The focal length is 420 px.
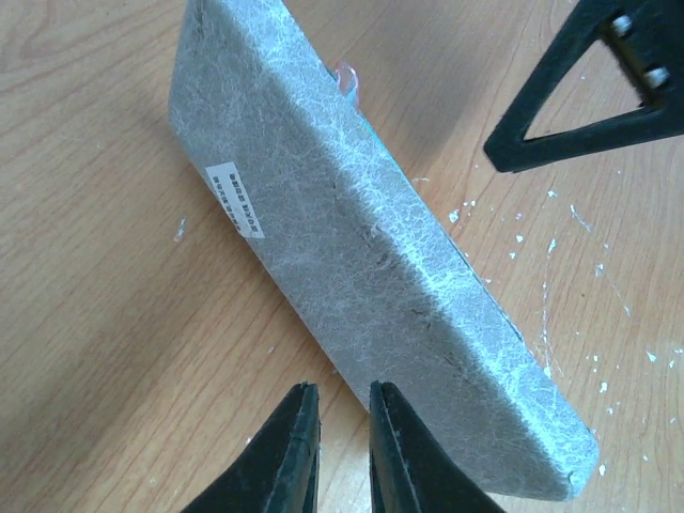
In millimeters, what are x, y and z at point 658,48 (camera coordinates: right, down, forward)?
(103, -67, 133)

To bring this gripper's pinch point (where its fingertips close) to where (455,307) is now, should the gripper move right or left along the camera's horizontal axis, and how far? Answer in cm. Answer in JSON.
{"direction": "right", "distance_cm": 2.6}

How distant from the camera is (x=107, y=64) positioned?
0.17m

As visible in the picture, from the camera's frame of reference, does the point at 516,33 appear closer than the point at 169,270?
No

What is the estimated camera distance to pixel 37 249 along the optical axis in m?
0.14

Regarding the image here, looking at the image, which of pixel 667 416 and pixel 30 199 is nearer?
pixel 30 199

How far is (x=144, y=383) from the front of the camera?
14.2 cm

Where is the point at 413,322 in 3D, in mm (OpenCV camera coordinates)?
(19, 16, 106)

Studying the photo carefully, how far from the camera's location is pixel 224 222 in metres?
0.17

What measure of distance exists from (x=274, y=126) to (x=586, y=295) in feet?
0.70

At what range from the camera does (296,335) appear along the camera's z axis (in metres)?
0.17

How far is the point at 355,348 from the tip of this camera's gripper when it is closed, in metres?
0.04

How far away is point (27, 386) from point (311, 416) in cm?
10.4

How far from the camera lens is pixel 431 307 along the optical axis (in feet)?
0.33

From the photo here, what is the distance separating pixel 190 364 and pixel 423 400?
0.272ft

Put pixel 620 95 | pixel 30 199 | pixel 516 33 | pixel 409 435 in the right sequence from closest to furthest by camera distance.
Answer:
pixel 409 435, pixel 30 199, pixel 516 33, pixel 620 95

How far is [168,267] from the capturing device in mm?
156

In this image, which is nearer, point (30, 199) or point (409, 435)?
point (409, 435)

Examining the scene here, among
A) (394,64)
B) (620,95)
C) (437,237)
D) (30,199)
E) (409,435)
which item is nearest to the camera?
(409,435)

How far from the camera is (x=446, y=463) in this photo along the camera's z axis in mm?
60

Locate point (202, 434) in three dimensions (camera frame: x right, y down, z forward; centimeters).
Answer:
(-4.7, 6.1, 14.4)

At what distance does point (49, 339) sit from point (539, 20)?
1.153ft

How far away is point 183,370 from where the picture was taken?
14.8cm

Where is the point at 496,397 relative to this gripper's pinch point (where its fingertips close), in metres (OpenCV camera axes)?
(0.036, -0.002, 0.004)

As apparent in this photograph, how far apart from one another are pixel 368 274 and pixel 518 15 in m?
0.28

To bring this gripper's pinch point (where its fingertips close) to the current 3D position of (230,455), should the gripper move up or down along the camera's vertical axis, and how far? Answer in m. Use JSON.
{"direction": "down", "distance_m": 0.035}

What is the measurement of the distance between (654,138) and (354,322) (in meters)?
0.12
